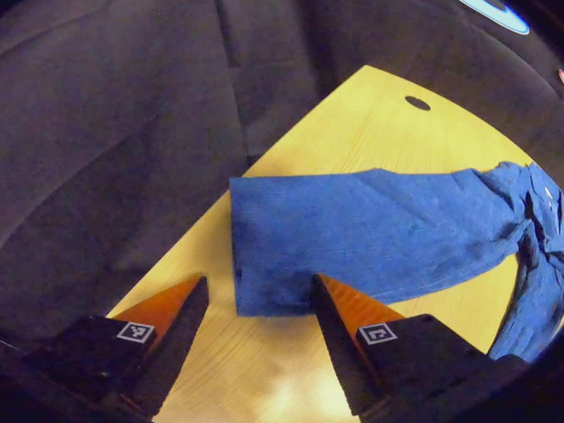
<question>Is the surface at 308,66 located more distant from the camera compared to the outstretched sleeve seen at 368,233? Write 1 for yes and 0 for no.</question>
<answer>1</answer>
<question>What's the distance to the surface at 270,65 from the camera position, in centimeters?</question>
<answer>52.4</answer>
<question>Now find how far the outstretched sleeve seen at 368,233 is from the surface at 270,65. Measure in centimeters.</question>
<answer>59.2</answer>
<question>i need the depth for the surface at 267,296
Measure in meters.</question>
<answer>0.156</answer>
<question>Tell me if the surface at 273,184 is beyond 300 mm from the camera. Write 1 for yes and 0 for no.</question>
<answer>0</answer>
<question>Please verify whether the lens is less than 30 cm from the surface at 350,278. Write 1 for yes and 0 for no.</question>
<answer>1</answer>
